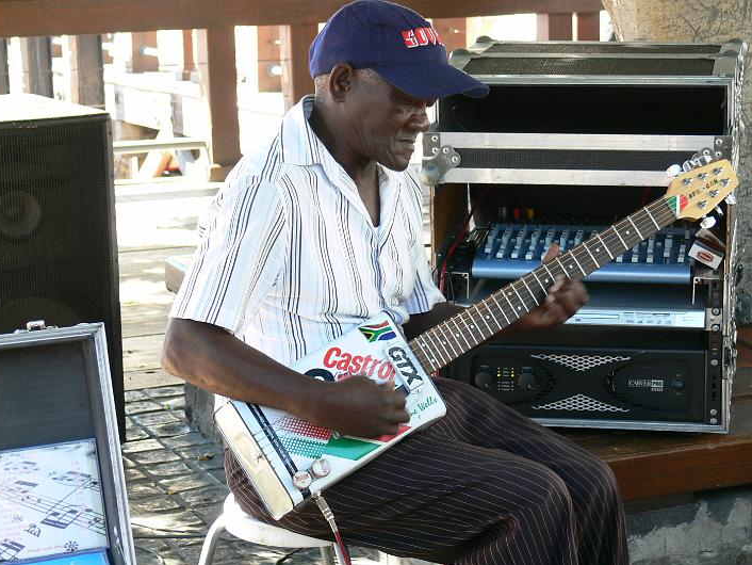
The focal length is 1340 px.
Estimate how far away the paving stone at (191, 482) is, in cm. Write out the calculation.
Opposite edges: (160, 486), (217, 480)
Physical span ≈ 16.6 cm
Span in pixels = √((217 - 160)² + (486 - 480)²) = 57 px
Depth = focal length · physical span / span in pixels = 1340 · 16.6 / 57 = 390.2 cm
